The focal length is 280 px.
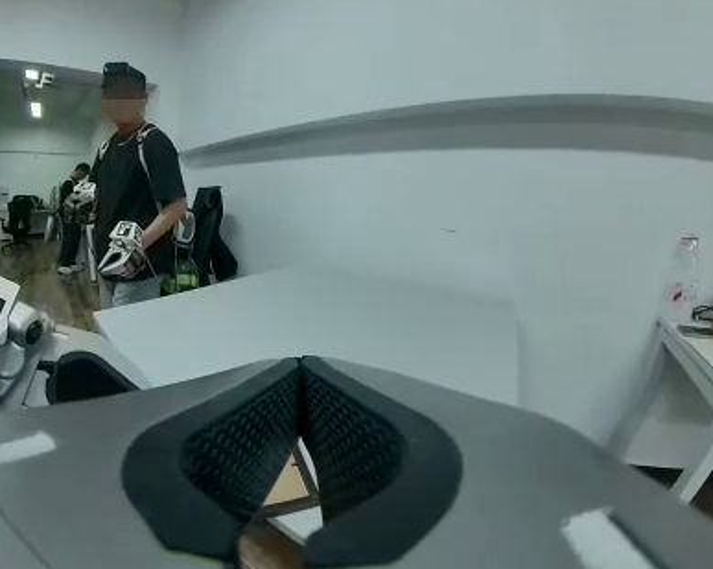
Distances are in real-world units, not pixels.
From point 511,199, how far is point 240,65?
1774 mm

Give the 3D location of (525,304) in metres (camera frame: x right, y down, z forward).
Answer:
(0.659, 0.097, 1.052)

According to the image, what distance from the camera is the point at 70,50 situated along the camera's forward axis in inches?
37.89

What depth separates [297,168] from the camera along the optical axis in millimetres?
1479

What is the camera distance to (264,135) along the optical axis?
145.2 cm

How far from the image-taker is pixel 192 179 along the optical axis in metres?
2.120

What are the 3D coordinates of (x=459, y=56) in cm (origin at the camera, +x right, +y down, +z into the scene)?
(41.6, -80.3, 79.8)

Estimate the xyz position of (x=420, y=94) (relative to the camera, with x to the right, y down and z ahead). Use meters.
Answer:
(0.273, -0.707, 0.912)

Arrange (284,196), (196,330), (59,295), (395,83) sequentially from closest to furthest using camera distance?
1. (196,330)
2. (395,83)
3. (284,196)
4. (59,295)

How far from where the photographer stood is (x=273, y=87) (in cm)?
126.3

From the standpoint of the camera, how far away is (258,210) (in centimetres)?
173.0

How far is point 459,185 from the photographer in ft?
3.513

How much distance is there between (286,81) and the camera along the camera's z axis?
120.8 cm

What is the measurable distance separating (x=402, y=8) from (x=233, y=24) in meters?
1.368

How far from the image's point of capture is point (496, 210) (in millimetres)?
1024

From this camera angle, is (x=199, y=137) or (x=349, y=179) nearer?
(x=349, y=179)

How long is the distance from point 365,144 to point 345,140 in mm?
121

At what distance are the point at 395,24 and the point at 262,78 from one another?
863 mm

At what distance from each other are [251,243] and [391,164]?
1.137 m

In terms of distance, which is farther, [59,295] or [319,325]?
[59,295]

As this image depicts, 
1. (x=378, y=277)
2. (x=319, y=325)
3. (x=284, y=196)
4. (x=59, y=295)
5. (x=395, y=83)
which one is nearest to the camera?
(x=319, y=325)

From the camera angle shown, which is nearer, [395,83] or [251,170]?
[395,83]

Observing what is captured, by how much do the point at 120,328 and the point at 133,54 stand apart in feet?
8.405
